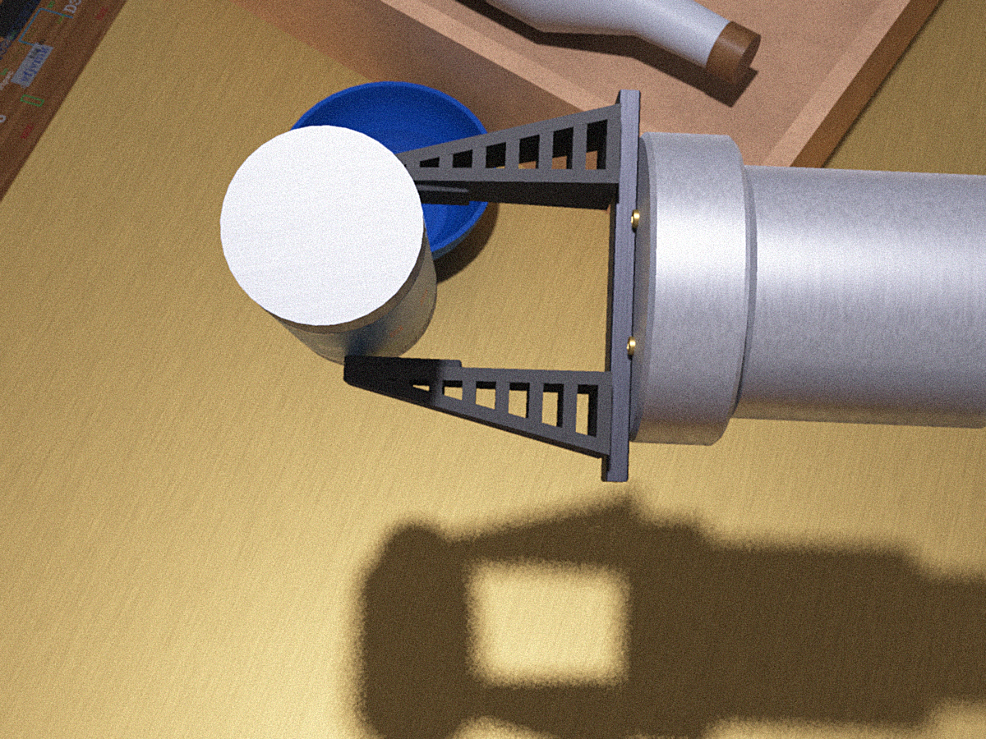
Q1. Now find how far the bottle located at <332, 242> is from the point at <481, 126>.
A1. Roughly 17.1 in

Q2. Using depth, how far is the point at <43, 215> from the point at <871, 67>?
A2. Roughly 18.0 in

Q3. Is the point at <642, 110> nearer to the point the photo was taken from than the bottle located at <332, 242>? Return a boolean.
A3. False

